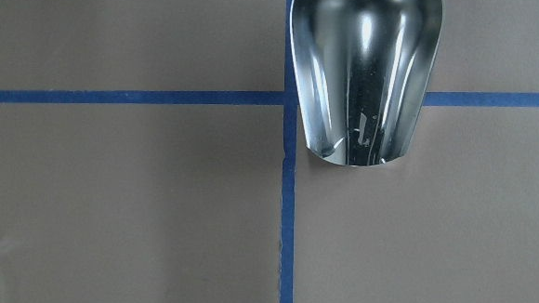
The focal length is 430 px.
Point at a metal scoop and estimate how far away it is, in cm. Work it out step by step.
Location: (363, 55)
Edge pixels: (292, 50), (436, 50)
Apparent size = 436 - 292 = 144 px
Physical size ≈ 9.3 cm
Distance from the camera = focal length · physical size / apparent size = 430 · 9.3 / 144 = 27.8 cm
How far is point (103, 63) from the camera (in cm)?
33.4
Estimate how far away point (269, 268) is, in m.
0.326
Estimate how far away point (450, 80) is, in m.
0.310
